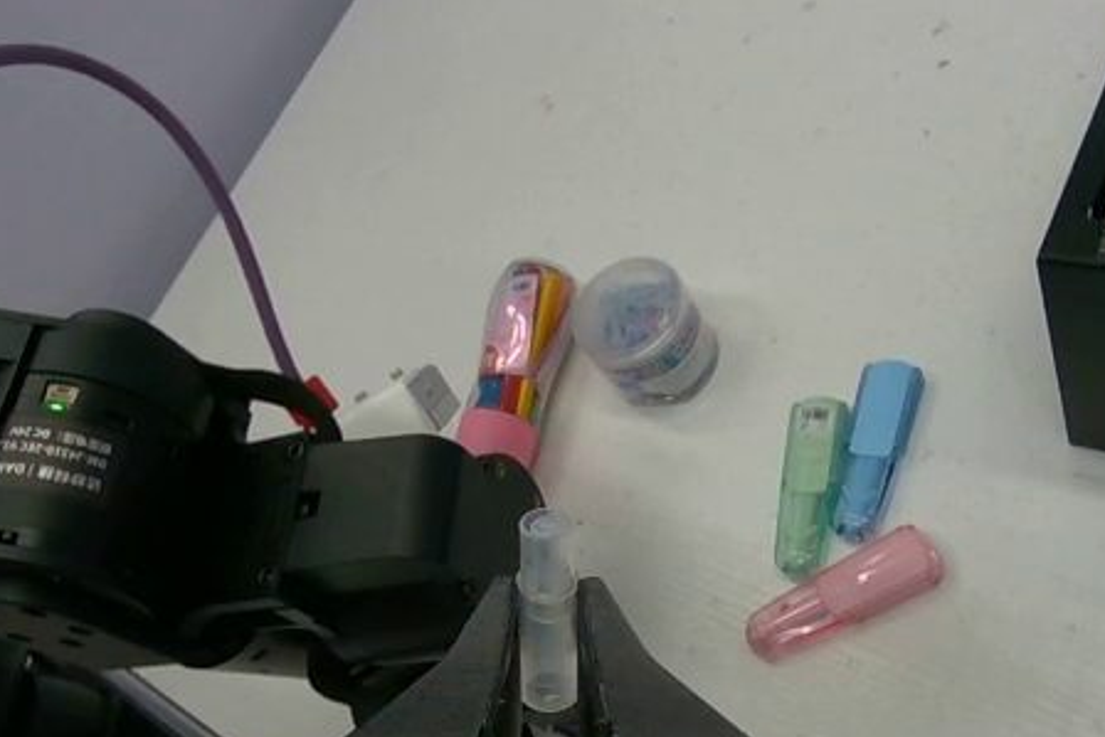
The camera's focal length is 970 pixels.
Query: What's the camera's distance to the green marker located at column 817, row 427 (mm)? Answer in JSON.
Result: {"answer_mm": 443}
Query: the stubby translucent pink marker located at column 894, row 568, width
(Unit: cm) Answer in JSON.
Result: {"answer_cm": 2.5}
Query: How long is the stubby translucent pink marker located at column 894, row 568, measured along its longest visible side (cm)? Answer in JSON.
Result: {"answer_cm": 8.6}
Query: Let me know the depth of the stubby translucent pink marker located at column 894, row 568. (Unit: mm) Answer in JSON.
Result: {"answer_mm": 397}
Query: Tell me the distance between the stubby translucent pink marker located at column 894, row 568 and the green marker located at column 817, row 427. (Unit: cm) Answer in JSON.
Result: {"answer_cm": 7.7}
